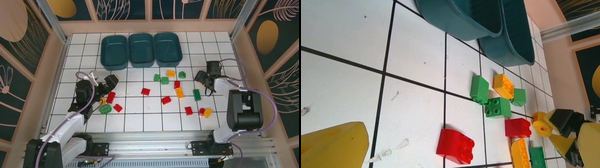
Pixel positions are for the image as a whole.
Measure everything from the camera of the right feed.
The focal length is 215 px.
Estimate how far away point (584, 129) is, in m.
0.091
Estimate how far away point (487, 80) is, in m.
0.417
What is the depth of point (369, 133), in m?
0.201
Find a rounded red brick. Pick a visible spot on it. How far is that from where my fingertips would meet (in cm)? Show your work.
Where the fingertips would meet: pixel (473, 133), depth ≈ 9.4 cm
Rounded red brick: pixel (455, 146), depth ≈ 26.9 cm
Ahead = object depth - fingertip depth = 26.9 - 9.4 = 17.5 cm
Right of the fingertips ≈ -1.9 cm
Down from the fingertips ≈ 8.1 cm
Total distance = √(ahead² + right² + down²) = √(17.5² + (-1.9)² + 8.1²) = 19.4 cm
